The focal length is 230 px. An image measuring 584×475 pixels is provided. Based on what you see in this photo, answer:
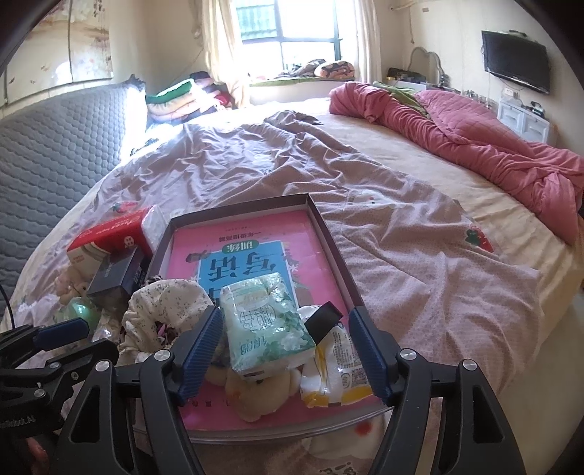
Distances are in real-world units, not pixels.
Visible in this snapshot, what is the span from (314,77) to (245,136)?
2.431 metres

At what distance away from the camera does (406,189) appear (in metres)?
0.353

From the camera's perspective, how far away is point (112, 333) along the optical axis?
17.6 centimetres

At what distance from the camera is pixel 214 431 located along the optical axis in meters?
0.134

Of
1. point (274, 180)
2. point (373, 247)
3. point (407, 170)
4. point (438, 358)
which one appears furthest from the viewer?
point (407, 170)

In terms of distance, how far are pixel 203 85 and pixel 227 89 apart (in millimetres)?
395

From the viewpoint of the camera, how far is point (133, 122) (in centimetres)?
110.5

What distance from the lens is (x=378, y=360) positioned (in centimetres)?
6.7

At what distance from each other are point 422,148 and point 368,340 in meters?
0.766

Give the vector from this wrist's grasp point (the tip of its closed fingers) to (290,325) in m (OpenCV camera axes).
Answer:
(0.001, 0.012, 0.011)

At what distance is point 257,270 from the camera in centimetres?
26.7

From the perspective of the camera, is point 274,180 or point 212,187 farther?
point 212,187

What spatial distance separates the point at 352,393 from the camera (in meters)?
0.140

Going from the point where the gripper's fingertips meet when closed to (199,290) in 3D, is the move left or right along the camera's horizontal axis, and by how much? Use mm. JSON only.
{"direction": "left", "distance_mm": 69}

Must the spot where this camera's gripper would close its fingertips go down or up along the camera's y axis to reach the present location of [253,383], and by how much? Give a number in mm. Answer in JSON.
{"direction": "down", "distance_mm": 58}

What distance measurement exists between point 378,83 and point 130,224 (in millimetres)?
1245

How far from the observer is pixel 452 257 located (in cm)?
24.4

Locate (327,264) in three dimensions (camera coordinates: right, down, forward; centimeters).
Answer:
(4.8, 1.7, 26.6)

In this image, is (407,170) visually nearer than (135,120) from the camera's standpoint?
Yes

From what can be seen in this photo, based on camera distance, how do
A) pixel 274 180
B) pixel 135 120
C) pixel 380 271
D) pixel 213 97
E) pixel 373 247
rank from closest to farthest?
pixel 380 271 < pixel 373 247 < pixel 274 180 < pixel 135 120 < pixel 213 97

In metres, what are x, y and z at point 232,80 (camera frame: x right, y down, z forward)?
(-0.616, -1.894, 1.950)

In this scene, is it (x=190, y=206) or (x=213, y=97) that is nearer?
(x=190, y=206)

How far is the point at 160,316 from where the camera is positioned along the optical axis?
14.9 centimetres

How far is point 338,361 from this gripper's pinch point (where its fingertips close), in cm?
6.2

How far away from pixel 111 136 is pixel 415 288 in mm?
1512

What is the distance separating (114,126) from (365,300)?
5.082ft

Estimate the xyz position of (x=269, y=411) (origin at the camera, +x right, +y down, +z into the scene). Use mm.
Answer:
(-13, 121, 137)
